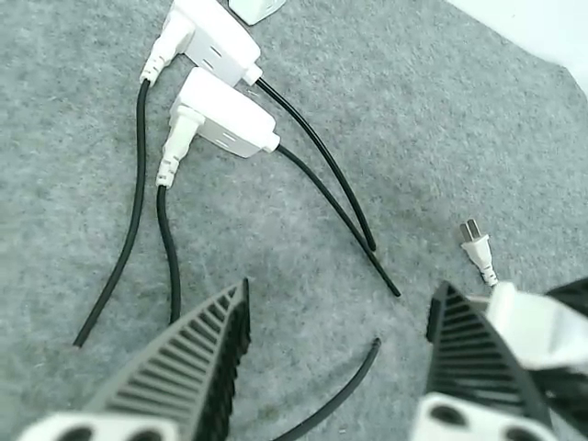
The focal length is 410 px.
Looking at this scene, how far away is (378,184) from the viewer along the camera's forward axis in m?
0.303

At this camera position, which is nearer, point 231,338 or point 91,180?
point 231,338

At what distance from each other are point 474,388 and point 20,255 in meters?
0.169

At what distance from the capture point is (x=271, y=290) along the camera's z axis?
0.225m

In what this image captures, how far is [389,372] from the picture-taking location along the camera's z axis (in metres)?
0.252

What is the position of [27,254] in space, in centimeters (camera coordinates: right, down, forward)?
(-10.8, 1.3, 16.8)

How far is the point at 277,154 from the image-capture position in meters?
0.259

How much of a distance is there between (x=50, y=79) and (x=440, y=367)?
207 millimetres

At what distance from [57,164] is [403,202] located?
22.8cm

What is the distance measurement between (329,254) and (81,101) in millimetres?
157

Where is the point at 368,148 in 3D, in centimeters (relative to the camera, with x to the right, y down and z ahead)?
(5.7, -5.5, 31.1)

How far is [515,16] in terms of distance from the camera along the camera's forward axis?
49.7cm

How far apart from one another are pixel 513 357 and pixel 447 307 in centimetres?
2.2

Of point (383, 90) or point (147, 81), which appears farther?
point (383, 90)

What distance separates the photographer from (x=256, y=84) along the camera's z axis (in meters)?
0.268

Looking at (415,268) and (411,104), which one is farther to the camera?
(411,104)

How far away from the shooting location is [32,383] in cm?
15.5

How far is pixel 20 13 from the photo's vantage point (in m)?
0.199

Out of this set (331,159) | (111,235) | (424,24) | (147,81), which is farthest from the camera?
(424,24)

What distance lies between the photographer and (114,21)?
22.7 centimetres

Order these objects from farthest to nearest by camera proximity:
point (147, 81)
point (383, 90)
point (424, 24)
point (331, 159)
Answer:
1. point (424, 24)
2. point (383, 90)
3. point (331, 159)
4. point (147, 81)

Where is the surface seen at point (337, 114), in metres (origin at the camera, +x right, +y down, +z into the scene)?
(0.033, -0.079, 0.304)

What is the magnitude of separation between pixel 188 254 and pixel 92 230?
4.5cm
